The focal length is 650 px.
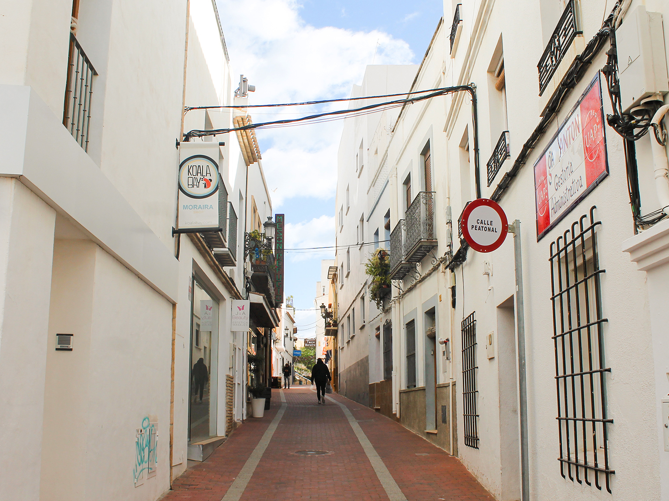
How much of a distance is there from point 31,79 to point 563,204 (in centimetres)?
435

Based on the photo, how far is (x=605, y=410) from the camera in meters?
4.83

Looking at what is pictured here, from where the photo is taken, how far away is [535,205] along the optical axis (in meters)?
6.76

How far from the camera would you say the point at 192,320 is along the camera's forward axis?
11.1m

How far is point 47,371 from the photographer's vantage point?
5434 millimetres

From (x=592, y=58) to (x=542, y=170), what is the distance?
1.71m

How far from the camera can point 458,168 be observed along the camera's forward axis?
10.9m

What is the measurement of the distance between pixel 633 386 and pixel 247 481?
6040 mm

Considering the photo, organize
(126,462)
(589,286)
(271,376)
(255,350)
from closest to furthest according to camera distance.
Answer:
(589,286), (126,462), (255,350), (271,376)

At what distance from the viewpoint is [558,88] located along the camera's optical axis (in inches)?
222

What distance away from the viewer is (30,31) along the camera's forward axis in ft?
14.3

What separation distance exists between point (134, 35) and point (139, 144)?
3.77ft

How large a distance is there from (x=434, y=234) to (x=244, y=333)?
762 cm

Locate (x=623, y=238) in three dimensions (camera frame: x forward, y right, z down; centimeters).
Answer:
(442, 196, -8)

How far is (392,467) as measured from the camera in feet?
32.4

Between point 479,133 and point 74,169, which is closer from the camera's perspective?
point 74,169

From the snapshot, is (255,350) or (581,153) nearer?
(581,153)

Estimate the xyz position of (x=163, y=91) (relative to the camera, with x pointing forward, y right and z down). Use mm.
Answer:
(8318, -2178, -2034)

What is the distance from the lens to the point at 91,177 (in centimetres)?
544

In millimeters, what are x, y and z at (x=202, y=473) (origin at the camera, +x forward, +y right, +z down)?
(9357, -1888, 3200)

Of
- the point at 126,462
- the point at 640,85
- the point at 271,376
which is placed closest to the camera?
the point at 640,85

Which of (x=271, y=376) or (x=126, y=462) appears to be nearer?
(x=126, y=462)

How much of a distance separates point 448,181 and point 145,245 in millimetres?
6182
